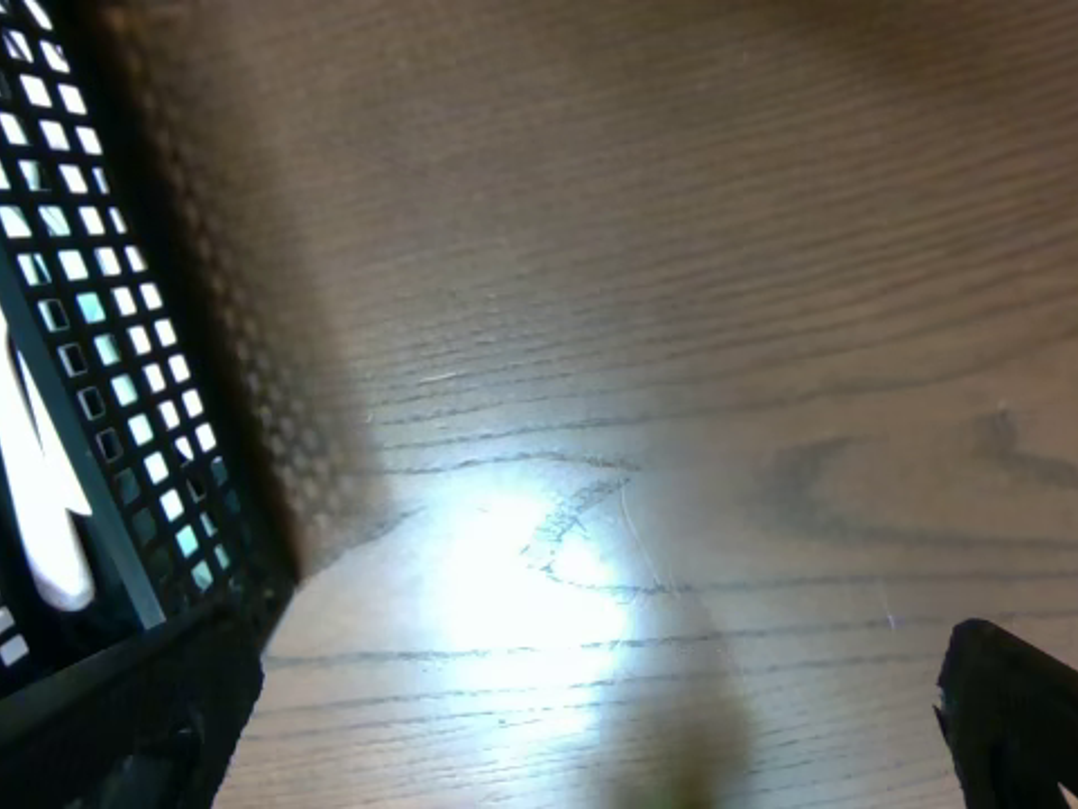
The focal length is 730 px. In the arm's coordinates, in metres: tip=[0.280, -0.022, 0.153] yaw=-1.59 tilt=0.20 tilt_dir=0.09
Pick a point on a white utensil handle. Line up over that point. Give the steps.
White utensil handle: pixel (43, 520)
Going straight down, the gripper lands at: (606, 390)
Error right in the picture ≈ -0.208 m
Error up in the picture ≈ -0.050 m
Picture right, in the arm's axes = (cos(yaw), sin(yaw)) = (cos(-1.59), sin(-1.59)) = (-0.019, -1.000)
Picture up, in the arm's axes = (-sin(yaw), cos(yaw)) = (1.000, -0.019)
Move = error right × picture right + error up × picture up = -0.208 × (-0.019, -1.000) + (-0.050) × (1.000, -0.019) = (-0.046, 0.209) m
Target = tip + move = (0.280, -0.022) + (-0.046, 0.209) = (0.234, 0.187) m
Distance to move = √((-0.046)² + 0.209²) = 0.214 m
Lined up before moving (within 0.02 m)? 0.214 ≥ 0.02, so no
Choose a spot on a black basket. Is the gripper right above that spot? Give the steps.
Black basket: pixel (3, 122)
Going straight down, the gripper lands at: (606, 390)
Error right in the picture ≈ -0.156 m
Error up in the picture ≈ 0.082 m
Picture right, in the arm's axes = (cos(yaw), sin(yaw)) = (cos(-1.59), sin(-1.59)) = (-0.019, -1.000)
Picture up, in the arm's axes = (-sin(yaw), cos(yaw)) = (1.000, -0.019)
Move = error right × picture right + error up × picture up = -0.156 × (-0.019, -1.000) + 0.082 × (1.000, -0.019) = (0.085, 0.154) m
Target = tip + move = (0.280, -0.022) + (0.085, 0.154) = (0.365, 0.132) m
Distance to move = √(0.085² + 0.154²) = 0.176 m
Lined up (within 0.02 m)? 0.176 ≥ 0.02, so no
